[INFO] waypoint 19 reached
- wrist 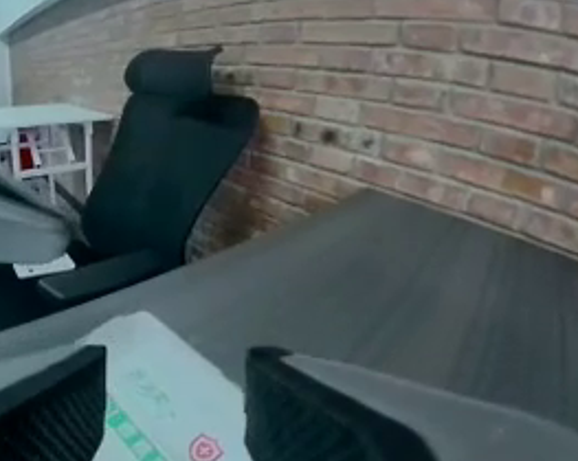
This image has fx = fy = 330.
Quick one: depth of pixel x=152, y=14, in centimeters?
102.5 cm
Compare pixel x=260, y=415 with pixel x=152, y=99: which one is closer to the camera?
pixel x=260, y=415
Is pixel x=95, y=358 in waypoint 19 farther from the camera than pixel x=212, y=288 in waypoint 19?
no
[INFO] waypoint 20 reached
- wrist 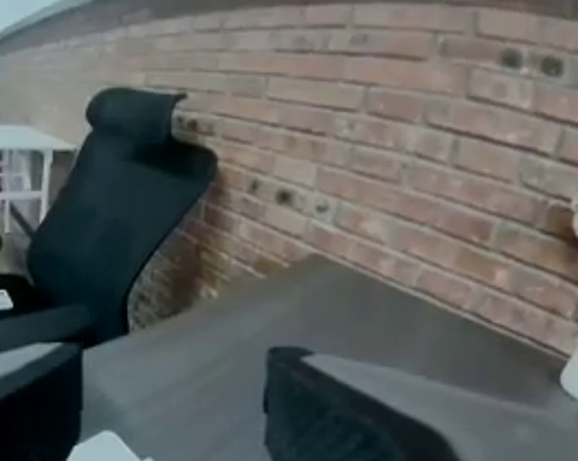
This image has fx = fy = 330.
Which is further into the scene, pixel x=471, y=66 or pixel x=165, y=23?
pixel x=165, y=23
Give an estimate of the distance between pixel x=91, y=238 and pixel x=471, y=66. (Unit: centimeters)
95.5 cm
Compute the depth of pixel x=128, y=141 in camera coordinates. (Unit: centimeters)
82.8 cm
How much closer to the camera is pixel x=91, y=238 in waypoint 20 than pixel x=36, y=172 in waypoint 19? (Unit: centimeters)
34.8 cm
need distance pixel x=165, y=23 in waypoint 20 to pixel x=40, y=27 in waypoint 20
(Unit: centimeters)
140.7 cm
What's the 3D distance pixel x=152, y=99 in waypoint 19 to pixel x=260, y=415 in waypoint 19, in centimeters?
100.8 cm
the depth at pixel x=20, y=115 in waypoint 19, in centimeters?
119.7 cm
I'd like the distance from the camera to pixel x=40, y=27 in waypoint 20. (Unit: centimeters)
144.6 cm
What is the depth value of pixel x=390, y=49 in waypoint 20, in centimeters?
62.3 cm
